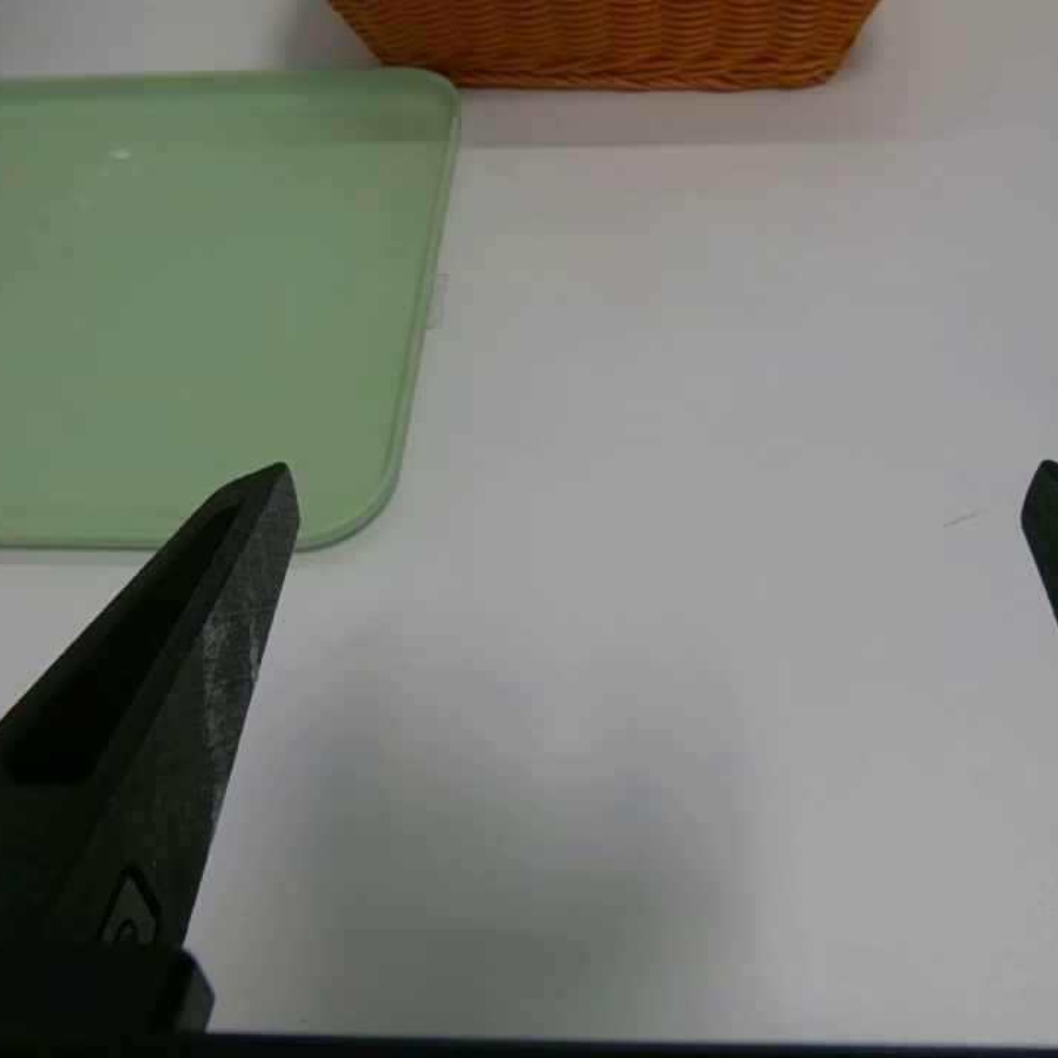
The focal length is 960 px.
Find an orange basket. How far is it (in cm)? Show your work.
Pixel: (720, 46)
Endpoints: (366, 45), (851, 45)
Apparent span = 851 - 366 = 485 px
Physical span ≈ 22.4 cm
Depth = focal length × physical span / apparent span = 960 × 22.4 / 485 = 44.3 cm
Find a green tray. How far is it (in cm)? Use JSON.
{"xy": [21, 299], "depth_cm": 40.8}
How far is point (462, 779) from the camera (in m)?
0.29
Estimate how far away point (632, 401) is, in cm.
36.2
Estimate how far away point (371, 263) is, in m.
0.41
